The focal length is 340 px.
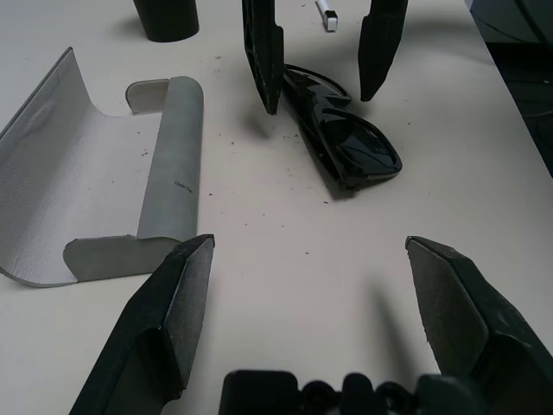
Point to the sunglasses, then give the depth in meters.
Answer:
(346, 143), 0.193 meters

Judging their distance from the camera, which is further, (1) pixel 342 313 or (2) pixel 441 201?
(2) pixel 441 201

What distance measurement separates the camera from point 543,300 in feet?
0.454

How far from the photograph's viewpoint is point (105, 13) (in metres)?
0.446

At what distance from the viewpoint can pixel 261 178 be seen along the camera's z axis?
7.92 inches

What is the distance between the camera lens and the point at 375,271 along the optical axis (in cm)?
15.3

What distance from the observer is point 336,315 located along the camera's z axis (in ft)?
0.460

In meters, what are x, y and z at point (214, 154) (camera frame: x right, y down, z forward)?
(-0.040, -0.037, 0.221)

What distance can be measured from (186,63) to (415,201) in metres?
0.252

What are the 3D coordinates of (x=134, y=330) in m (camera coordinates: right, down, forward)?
(-0.031, 0.026, 0.074)

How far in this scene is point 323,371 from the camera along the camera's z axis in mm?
125

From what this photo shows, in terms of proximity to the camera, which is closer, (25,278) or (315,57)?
(25,278)

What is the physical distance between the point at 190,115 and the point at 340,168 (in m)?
0.102

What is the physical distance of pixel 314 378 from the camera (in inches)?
4.88

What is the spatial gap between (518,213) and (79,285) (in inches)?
8.59

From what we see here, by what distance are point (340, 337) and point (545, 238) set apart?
112mm

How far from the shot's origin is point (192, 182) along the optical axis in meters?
0.178

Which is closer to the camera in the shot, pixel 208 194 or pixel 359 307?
pixel 359 307
